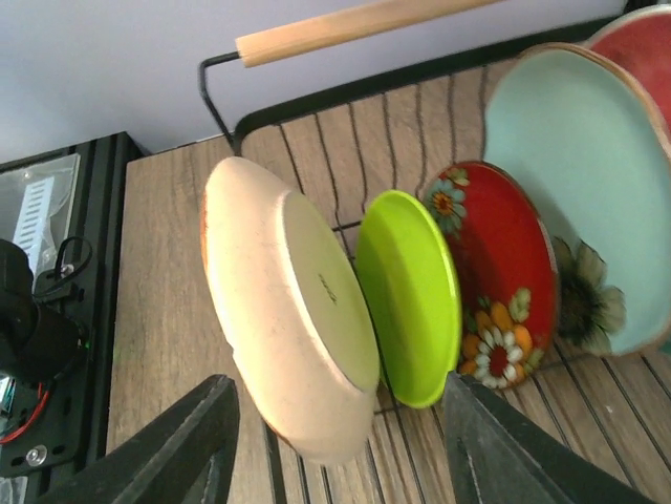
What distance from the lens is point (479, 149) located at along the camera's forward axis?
1.471 feet

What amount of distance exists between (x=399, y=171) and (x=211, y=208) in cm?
28.7

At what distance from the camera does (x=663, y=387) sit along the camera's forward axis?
0.30 metres

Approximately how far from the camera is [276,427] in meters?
0.18

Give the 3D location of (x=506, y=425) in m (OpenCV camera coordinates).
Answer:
(0.029, 0.029, 0.068)

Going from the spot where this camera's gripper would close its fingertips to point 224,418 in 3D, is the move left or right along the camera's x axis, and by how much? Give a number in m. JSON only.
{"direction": "left", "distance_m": 0.026}

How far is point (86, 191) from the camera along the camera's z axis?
1.655 feet

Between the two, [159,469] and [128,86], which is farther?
[128,86]

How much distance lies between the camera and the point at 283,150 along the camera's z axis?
489mm

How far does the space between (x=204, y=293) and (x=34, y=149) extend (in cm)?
37.8

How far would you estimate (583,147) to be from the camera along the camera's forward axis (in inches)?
9.57

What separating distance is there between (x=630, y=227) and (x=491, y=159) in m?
0.14

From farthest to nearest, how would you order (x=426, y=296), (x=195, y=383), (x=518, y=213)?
1. (x=195, y=383)
2. (x=426, y=296)
3. (x=518, y=213)

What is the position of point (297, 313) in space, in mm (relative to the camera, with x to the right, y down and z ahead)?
(-17, 29, 196)

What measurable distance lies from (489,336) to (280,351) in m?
0.17

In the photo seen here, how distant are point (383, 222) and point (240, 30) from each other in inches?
13.17

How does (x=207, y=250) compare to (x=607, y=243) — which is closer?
(x=207, y=250)

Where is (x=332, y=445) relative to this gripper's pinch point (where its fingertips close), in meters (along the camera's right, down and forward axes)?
(-0.002, 0.066, 0.117)

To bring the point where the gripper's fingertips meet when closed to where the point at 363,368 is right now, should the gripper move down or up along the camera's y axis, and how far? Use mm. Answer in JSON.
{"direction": "down", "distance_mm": 36}

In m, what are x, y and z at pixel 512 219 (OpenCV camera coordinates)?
(0.110, -0.020, 0.250)

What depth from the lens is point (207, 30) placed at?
48.2cm

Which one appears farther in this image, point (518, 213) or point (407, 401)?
point (407, 401)

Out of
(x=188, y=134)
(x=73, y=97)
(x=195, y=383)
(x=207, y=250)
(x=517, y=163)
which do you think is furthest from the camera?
(x=188, y=134)

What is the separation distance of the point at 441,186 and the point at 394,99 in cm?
23.6

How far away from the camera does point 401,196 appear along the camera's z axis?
274mm

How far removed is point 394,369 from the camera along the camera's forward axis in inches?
12.04

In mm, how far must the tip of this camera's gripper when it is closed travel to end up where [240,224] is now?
126
